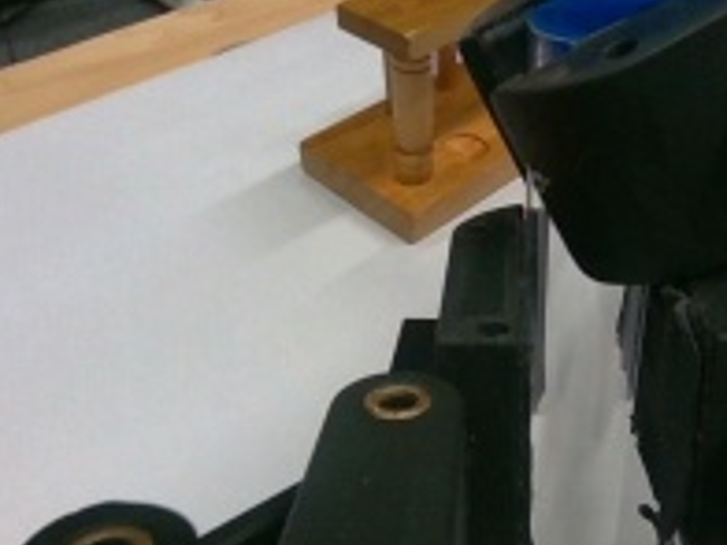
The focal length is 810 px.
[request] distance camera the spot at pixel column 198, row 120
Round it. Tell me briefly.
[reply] Along the camera's viewing axis, the spot at pixel column 198, row 120 is 0.38 metres out.
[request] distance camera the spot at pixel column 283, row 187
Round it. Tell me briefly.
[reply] Along the camera's viewing axis, the spot at pixel column 283, row 187 is 0.34 metres out.
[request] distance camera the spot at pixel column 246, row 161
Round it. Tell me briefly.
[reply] Along the camera's viewing axis, the spot at pixel column 246, row 161 is 0.36 metres out.
